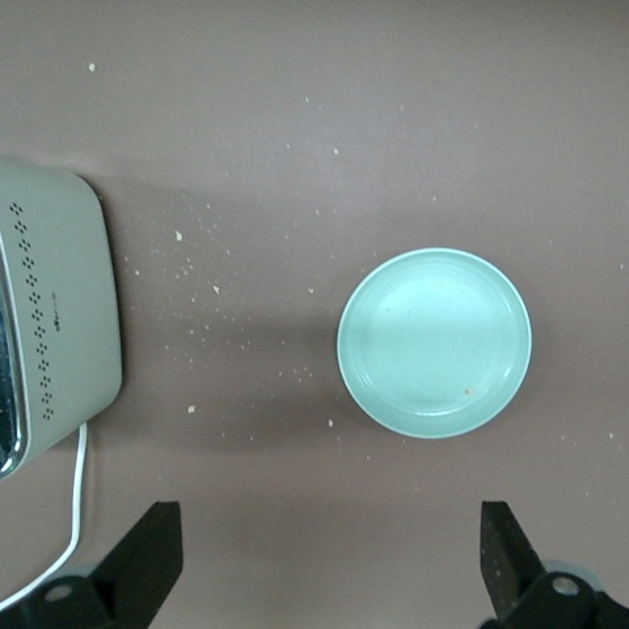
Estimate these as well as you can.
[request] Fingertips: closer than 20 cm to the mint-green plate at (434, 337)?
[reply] no
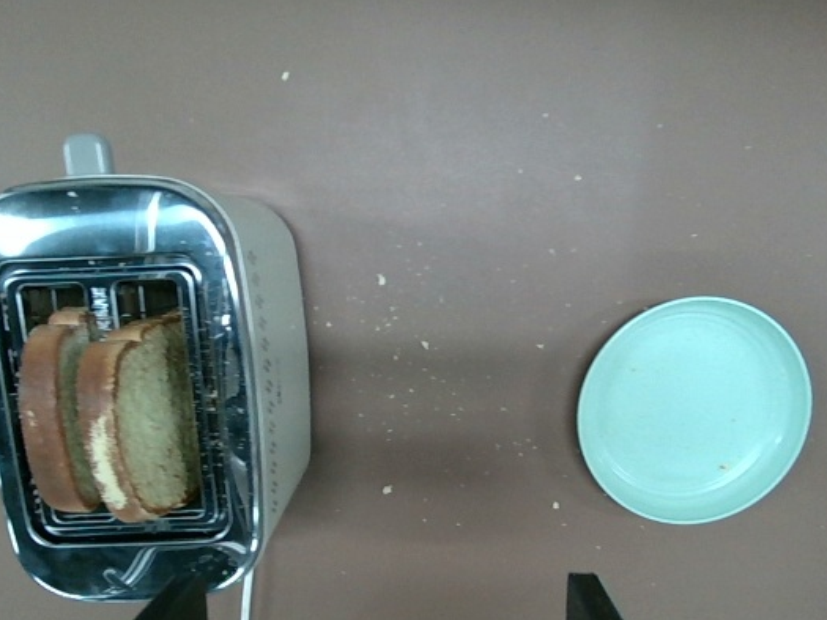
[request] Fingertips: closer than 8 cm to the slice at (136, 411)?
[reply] no
